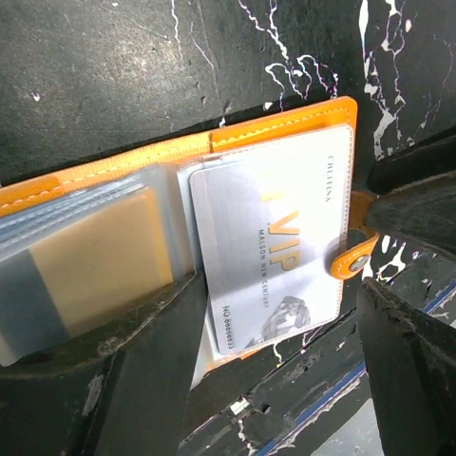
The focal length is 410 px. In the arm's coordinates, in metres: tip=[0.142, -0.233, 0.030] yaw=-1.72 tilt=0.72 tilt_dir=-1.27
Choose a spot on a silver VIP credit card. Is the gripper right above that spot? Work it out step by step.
Silver VIP credit card: at (272, 197)
Going straight down, the gripper lands at: (266, 272)
Gap right in the picture ≈ 0.003 m
Gap up in the picture ≈ 0.031 m
Picture right, in the arm's axes = (cos(yaw), sin(yaw)) = (cos(-1.72), sin(-1.72)) = (-0.149, -0.989)
Picture up, in the arm's axes = (-sin(yaw), cos(yaw)) = (0.989, -0.149)
Move = gap right · picture right + gap up · picture up = 0.003 · (-0.149, -0.989) + 0.031 · (0.989, -0.149) = (0.030, -0.008) m
Goal = tip + move = (0.142, -0.233) + (0.030, -0.008) = (0.172, -0.241) m
Length of the move = √(0.030² + (-0.008)²) = 0.031 m
Lined up (within 0.02 m)? 0.031 ≥ 0.02, so no
